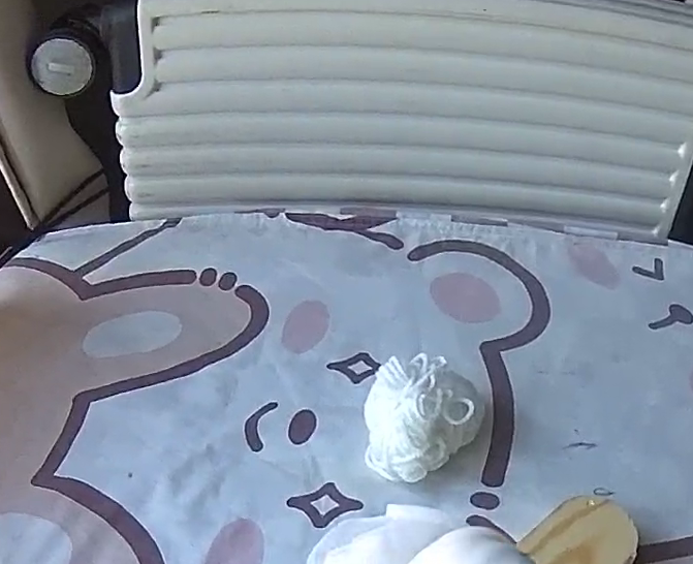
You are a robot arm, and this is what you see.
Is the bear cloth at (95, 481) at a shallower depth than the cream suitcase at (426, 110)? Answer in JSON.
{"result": true}
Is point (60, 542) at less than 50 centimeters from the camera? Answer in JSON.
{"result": true}
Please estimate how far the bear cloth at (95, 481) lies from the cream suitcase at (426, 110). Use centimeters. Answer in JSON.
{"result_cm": 32.1}
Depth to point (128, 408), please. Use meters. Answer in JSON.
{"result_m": 0.441}
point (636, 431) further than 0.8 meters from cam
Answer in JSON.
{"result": false}
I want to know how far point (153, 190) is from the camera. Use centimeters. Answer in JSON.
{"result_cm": 58.0}
